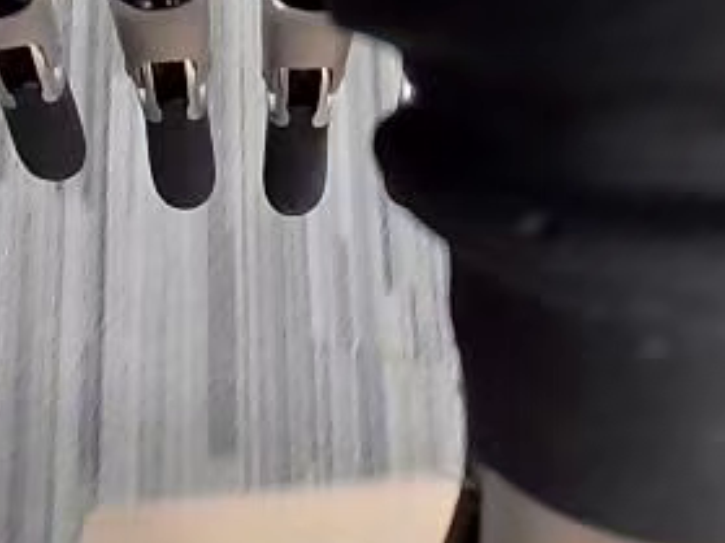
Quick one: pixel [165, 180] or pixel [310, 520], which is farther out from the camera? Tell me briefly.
Out of pixel [310, 520] and pixel [165, 180], the one further from the camera is pixel [310, 520].
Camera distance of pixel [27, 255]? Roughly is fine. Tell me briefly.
From where the picture was taken, pixel [27, 255] is about 60 cm away.
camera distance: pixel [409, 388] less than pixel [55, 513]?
no
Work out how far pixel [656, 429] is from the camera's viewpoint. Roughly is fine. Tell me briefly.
Measured from the camera, pixel [656, 429] is 5 cm away.
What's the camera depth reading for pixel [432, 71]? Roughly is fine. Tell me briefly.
The range from the camera to pixel [432, 71] is 5 cm.
